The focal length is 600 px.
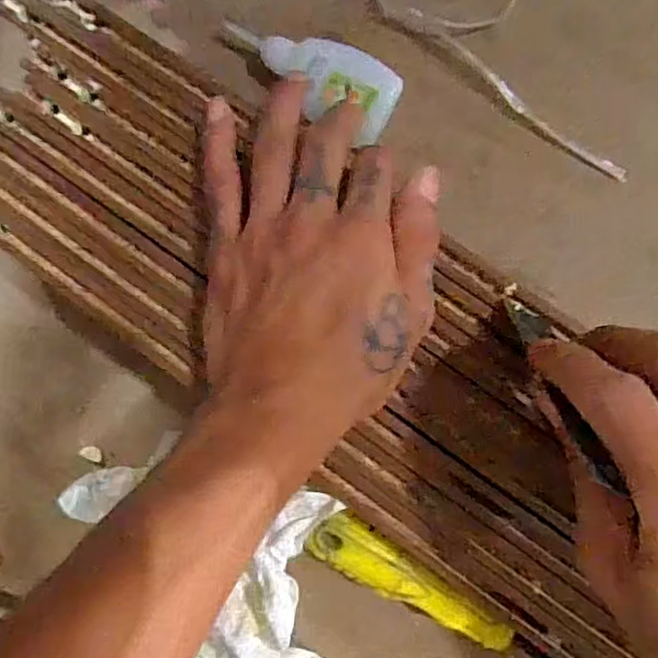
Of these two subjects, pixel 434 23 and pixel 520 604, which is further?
pixel 434 23

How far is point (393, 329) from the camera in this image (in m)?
0.233

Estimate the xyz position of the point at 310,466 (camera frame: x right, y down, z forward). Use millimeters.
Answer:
(-7, 53, 231)

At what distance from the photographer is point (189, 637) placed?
0.623 feet

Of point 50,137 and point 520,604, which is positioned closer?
point 520,604

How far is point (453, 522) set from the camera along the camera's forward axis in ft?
0.889

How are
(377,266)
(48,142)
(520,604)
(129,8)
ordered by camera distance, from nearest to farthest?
(377,266) < (520,604) < (48,142) < (129,8)

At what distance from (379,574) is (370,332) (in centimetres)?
13.5

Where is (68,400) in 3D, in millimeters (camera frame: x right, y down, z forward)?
(-151, 42, 348)

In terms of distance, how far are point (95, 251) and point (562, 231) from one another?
23.3cm

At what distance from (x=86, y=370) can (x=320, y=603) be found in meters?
0.186

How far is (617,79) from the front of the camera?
0.993 feet

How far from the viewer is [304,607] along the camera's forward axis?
331mm

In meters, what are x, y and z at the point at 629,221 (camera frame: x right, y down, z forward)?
(0.151, -0.054, 0.301)

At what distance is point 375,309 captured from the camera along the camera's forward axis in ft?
0.751

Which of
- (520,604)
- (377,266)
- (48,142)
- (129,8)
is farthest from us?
(129,8)

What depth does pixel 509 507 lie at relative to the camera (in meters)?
0.265

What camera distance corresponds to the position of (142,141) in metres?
0.288

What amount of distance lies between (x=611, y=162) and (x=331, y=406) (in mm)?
192

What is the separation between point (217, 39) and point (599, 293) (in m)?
0.237

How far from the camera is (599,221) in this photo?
301 mm

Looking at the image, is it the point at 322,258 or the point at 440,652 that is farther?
the point at 440,652

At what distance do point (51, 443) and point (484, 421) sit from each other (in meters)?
0.245
